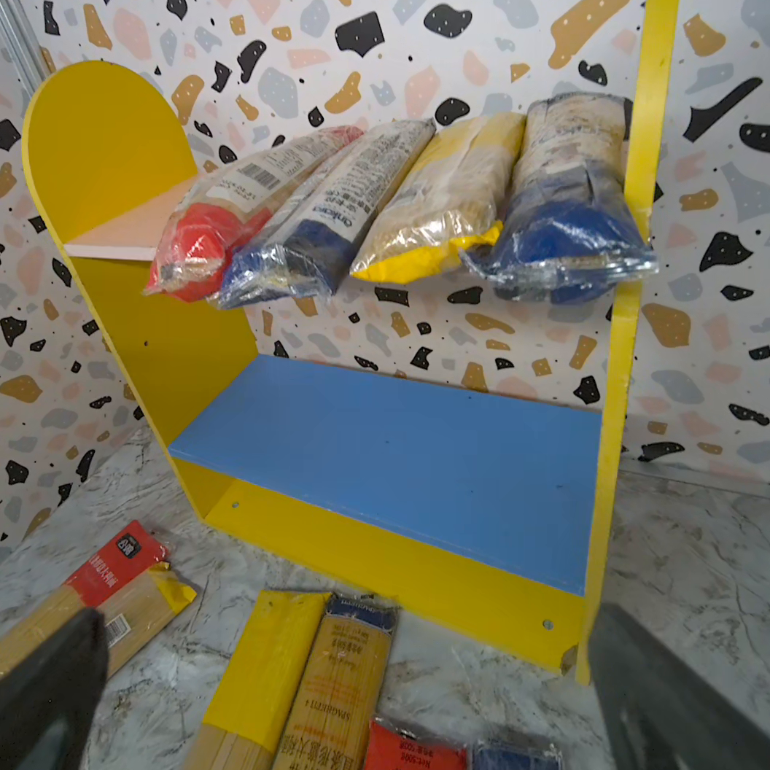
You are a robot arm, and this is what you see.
If the arm swaps the places of the yellow-ended pack @ x=440, y=216 and the red-ended pack @ x=236, y=198, which way does the red-ended pack @ x=236, y=198 travel in the image, left or right? -> Right
Someone who gets it wrong says the yellow-ended pack @ x=440, y=216 is on which side of the gripper in the camera view, left or right? -> Left
